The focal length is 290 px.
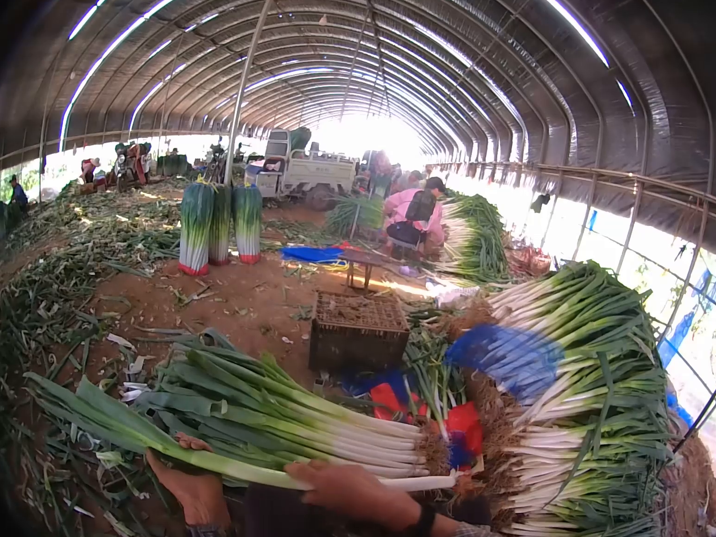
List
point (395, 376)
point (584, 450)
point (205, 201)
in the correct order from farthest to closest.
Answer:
point (205, 201), point (395, 376), point (584, 450)

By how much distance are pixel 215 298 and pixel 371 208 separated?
76.65 inches

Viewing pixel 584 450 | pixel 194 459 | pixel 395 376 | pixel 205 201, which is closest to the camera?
pixel 194 459

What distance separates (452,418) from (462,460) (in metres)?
0.22

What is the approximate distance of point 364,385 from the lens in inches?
50.77

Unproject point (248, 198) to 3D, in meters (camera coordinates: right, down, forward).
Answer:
(-0.862, -0.554, 2.076)

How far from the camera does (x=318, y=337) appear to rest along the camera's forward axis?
1.31 m

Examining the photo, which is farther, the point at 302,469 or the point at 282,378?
the point at 282,378

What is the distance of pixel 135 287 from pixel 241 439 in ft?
5.06

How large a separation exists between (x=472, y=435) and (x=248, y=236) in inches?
81.20

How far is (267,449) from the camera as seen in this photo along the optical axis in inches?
20.62

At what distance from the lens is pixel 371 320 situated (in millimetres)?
1363

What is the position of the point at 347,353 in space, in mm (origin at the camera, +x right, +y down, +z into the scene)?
(-55, 410, 1344)

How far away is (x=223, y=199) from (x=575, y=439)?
8.138 feet

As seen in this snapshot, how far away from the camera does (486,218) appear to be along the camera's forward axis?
322.7 cm

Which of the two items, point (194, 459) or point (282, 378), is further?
point (282, 378)

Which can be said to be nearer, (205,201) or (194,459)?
(194,459)

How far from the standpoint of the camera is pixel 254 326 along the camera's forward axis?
154.0 centimetres

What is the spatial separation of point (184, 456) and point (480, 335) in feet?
3.86

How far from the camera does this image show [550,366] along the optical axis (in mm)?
823

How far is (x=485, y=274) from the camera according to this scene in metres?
3.07

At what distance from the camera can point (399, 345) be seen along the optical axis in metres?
1.38

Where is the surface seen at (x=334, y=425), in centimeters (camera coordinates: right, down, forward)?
(-6.8, 39.6, 64.5)
